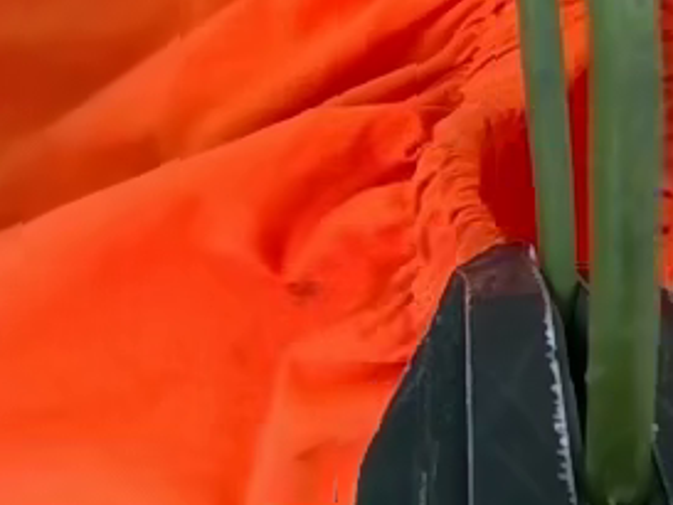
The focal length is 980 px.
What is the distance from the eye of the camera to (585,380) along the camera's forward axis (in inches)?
2.78

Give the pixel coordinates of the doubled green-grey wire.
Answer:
(622,60)

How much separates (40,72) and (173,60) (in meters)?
0.04

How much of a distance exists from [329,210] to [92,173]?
0.06 metres

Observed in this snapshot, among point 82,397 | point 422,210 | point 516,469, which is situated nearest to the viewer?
point 516,469

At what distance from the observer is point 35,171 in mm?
201

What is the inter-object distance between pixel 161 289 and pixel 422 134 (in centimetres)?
5.2

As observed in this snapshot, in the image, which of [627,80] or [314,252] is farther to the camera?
[314,252]

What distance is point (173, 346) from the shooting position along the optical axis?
0.537ft

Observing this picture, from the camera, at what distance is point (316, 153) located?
0.501ft

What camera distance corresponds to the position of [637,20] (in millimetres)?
62

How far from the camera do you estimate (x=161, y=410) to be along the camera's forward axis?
16.4 cm

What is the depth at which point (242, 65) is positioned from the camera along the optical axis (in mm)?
180

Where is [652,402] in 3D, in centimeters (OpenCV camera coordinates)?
(2.2, 1.0, 6.5)

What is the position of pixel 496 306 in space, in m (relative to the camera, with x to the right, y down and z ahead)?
(0.012, 0.004, 0.073)

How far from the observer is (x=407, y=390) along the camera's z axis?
0.07 m

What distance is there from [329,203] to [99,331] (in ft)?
0.15

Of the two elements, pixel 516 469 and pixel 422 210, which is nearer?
pixel 516 469
